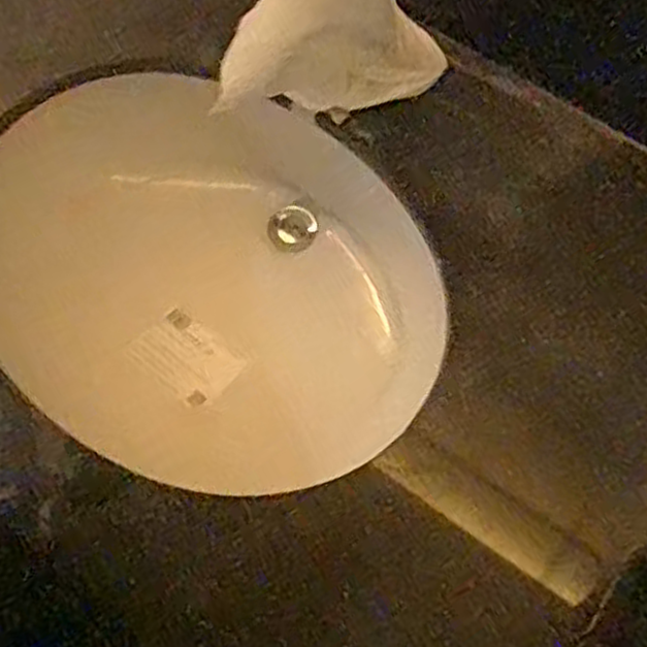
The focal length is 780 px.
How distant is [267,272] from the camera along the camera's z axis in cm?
82.9

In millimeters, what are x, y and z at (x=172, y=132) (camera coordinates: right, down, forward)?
(-155, -197, 789)

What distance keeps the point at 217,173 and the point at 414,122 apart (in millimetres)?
266

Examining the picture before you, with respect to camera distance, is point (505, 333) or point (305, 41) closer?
point (305, 41)

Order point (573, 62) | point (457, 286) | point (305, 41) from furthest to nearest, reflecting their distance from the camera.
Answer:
point (457, 286)
point (573, 62)
point (305, 41)

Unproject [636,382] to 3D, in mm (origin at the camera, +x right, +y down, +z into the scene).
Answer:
(235, 44, 584)

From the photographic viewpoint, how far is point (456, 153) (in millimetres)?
630

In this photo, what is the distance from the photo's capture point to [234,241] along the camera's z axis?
83.0 cm

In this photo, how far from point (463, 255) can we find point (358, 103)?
16.3 cm

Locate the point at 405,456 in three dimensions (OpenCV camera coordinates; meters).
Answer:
(0.063, 0.103, 0.610)

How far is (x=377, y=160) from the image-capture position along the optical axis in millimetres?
657

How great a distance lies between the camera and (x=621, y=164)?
570mm

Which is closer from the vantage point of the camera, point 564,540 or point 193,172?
point 564,540

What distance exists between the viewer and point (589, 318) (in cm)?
58.8

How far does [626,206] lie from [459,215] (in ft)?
0.426

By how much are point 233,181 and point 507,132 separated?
33.0cm

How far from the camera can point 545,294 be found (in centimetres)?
59.9

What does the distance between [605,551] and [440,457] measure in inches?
5.28

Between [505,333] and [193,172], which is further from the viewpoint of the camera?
[193,172]

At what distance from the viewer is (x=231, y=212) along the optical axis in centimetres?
83.4

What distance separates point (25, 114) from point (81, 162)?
7.2 cm

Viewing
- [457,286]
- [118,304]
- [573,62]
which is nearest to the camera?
[573,62]

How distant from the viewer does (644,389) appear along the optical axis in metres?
0.583
